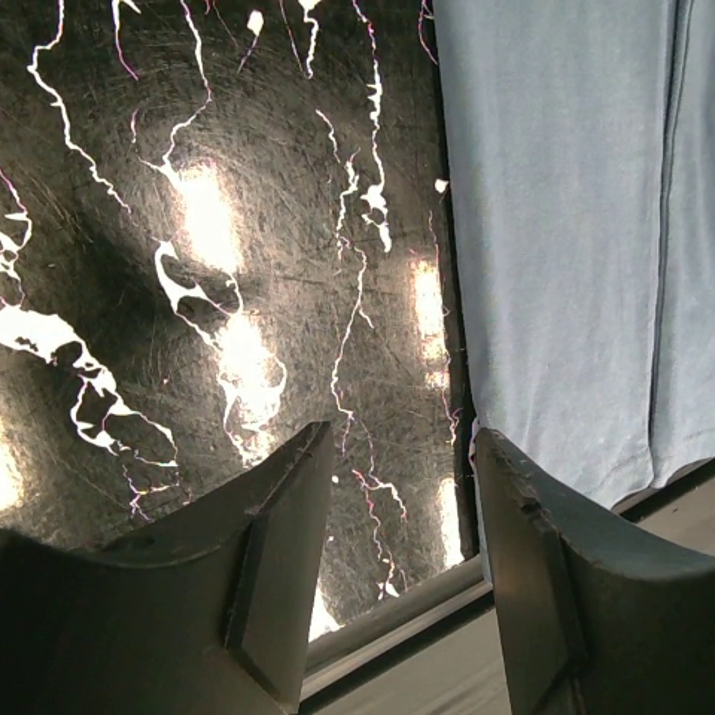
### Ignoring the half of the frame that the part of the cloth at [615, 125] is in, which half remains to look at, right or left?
left

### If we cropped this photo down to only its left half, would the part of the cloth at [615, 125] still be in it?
no

